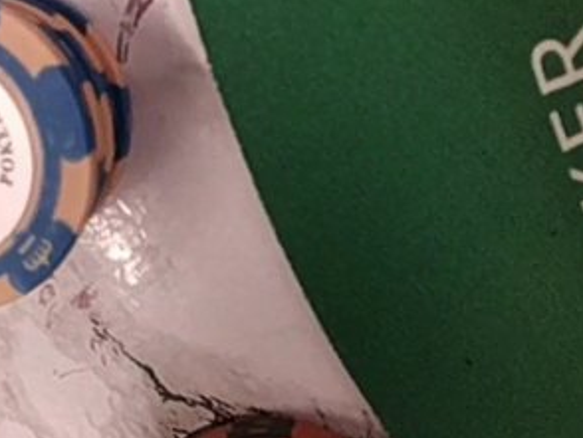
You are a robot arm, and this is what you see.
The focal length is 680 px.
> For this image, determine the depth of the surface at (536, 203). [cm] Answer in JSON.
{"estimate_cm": 9.6}
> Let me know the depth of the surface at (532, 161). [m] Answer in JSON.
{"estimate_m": 0.095}
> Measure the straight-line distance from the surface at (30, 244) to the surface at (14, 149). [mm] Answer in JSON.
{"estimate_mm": 11}
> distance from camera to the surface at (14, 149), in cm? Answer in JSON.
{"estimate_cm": 7.3}
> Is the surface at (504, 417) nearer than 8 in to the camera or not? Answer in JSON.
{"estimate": true}
